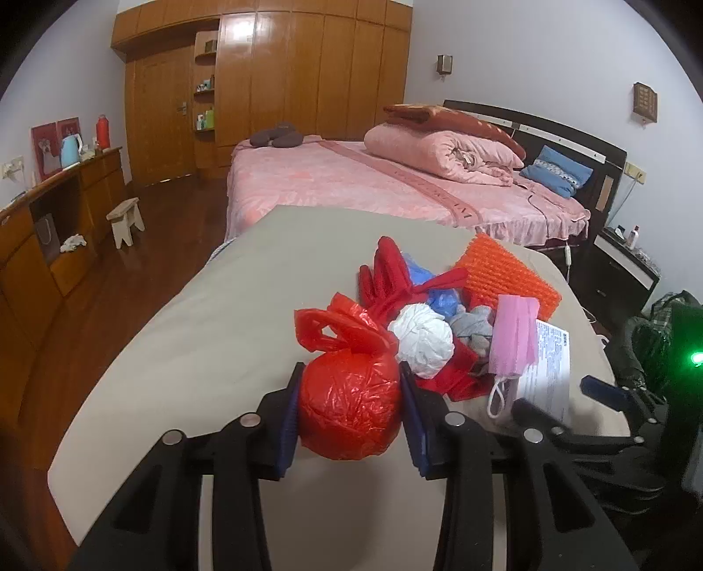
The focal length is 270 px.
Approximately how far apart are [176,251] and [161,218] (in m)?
0.735

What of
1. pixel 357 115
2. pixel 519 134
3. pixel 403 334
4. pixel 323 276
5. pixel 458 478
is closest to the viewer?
pixel 458 478

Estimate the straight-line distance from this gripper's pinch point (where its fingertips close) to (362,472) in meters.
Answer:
0.082

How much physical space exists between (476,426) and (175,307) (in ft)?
0.978

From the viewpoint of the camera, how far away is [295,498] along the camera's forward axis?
5.21 inches

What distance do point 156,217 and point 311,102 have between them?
205.6cm

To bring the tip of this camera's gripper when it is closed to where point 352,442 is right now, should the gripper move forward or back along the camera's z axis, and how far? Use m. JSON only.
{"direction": "back", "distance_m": 0.039}

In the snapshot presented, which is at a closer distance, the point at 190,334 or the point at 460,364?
the point at 460,364

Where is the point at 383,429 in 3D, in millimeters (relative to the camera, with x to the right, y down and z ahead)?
(12, 51, 95)

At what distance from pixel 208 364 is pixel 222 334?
3.5 centimetres

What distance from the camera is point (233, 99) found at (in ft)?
6.802

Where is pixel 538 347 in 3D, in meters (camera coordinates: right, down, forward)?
(0.157, 0.041, 0.185)

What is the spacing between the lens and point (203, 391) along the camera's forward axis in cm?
18.3

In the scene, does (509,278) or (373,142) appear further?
(373,142)

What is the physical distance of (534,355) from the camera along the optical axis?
0.180 metres

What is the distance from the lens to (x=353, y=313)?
0.125 meters

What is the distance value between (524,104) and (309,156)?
184.5 centimetres

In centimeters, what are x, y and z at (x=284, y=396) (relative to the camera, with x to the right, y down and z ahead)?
(-2.4, 3.5, 9.1)

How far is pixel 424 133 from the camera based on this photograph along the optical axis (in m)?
0.969

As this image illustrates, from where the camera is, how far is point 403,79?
100.06 inches

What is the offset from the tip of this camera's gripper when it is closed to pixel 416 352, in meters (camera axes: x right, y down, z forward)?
(0.048, 0.005, 0.063)

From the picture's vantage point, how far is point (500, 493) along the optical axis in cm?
13.2

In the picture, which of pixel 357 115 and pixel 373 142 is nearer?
pixel 373 142

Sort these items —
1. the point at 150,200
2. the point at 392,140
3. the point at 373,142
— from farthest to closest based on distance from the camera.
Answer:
the point at 150,200 > the point at 373,142 > the point at 392,140

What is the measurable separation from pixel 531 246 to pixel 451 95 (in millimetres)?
2183

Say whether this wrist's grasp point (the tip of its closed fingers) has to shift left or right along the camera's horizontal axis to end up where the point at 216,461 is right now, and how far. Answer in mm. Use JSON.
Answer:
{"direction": "left", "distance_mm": 35}

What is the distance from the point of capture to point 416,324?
196 millimetres
